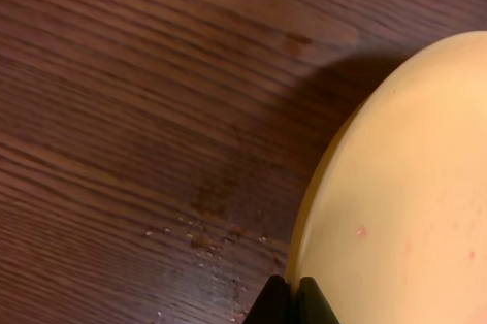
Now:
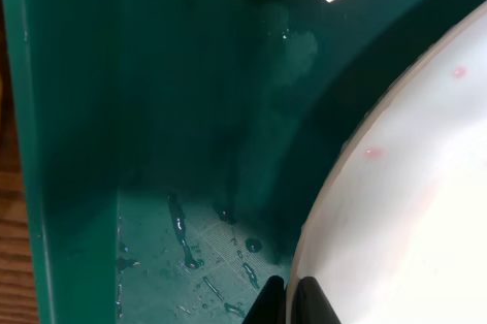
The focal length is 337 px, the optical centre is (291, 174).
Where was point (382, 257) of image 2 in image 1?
out of view
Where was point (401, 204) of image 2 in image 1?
out of view
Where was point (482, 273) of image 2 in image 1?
out of view
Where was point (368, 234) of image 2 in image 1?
out of view
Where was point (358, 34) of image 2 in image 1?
out of view
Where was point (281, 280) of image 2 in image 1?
on the gripper
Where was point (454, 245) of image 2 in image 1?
out of view
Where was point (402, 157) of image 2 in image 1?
out of view
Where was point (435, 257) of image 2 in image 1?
out of view
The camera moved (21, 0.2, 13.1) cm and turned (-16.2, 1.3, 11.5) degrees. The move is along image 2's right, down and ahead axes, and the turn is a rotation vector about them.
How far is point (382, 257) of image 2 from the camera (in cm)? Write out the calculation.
Same point in image 1: out of view, so can't triangulate
Depth by eye ≈ 10.5 cm
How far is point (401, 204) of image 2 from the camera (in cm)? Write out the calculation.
Same point in image 1: out of view, so can't triangulate
Depth by eye ≈ 9.7 cm
